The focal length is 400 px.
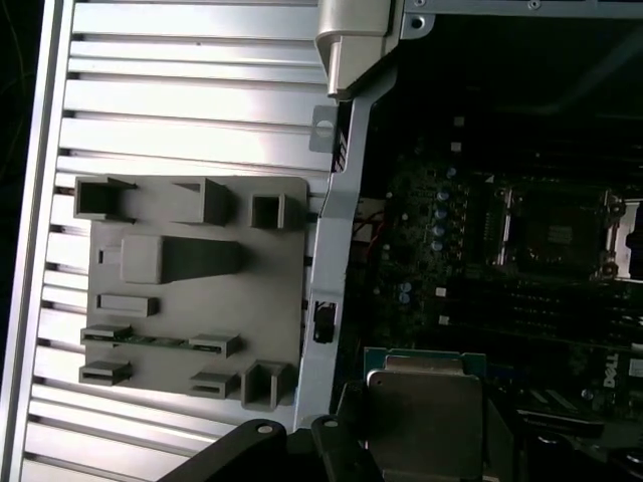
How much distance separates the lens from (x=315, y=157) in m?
0.328

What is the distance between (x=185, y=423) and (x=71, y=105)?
1.020ft

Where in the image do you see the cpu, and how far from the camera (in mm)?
(422, 423), 134 mm

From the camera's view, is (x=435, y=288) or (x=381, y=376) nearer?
(x=381, y=376)

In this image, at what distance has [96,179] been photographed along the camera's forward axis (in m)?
0.326

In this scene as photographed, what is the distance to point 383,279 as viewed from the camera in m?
0.305

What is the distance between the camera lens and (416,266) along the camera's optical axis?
0.304 metres

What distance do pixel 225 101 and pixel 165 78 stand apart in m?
0.064

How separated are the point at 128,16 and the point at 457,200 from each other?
338 millimetres

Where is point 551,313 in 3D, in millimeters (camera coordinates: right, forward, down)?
(167, 286, 47)

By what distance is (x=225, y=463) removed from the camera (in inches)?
3.46

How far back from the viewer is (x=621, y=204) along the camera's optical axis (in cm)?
27.8

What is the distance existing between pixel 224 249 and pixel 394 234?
0.132m

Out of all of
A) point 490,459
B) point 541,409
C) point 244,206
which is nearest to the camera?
point 490,459

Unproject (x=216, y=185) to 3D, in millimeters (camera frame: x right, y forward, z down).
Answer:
(-84, 323, -52)

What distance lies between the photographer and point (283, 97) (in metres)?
0.336

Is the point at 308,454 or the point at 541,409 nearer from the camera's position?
the point at 308,454

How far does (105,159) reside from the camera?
0.364 meters
